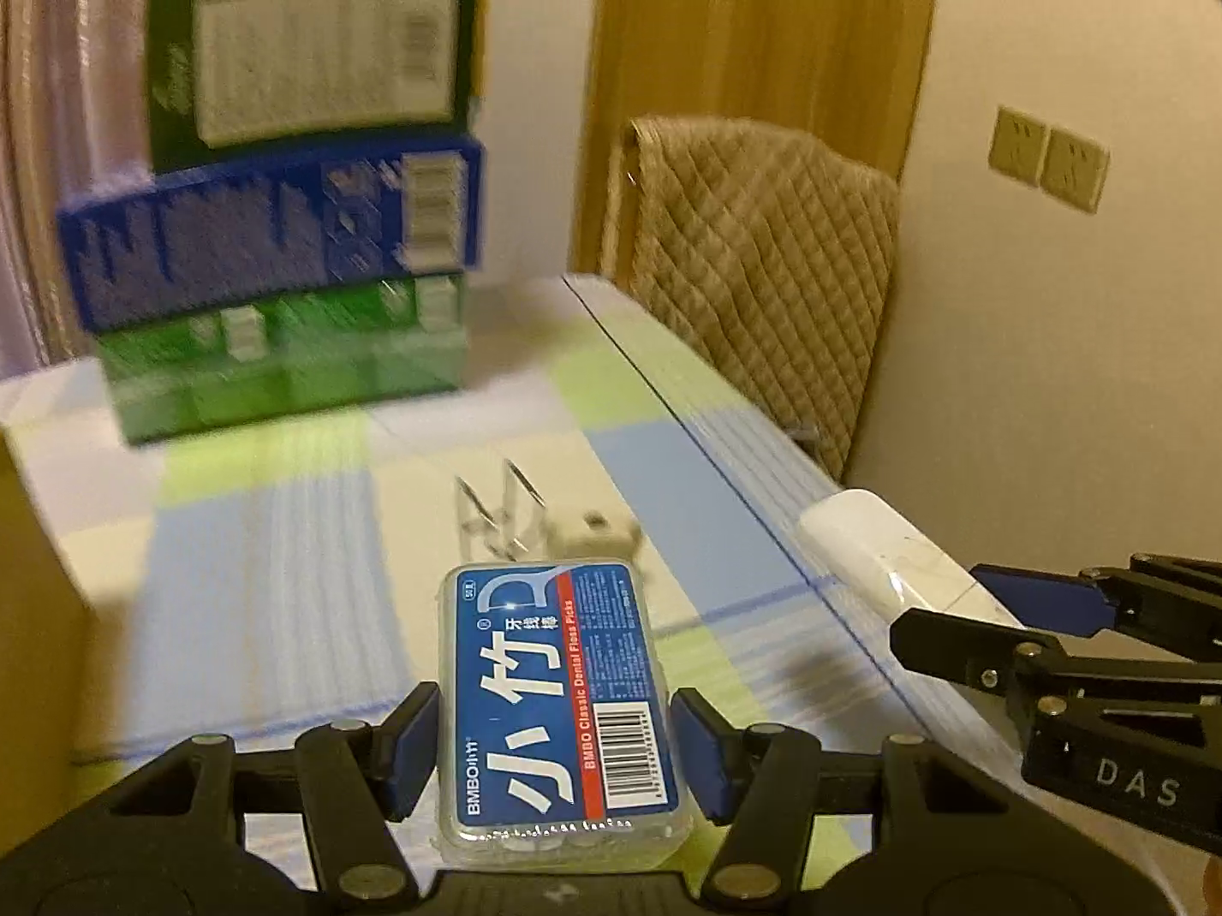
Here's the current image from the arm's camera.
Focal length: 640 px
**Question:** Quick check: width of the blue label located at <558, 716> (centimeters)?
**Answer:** approximately 4 centimeters

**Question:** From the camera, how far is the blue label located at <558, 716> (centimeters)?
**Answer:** approximately 13 centimeters

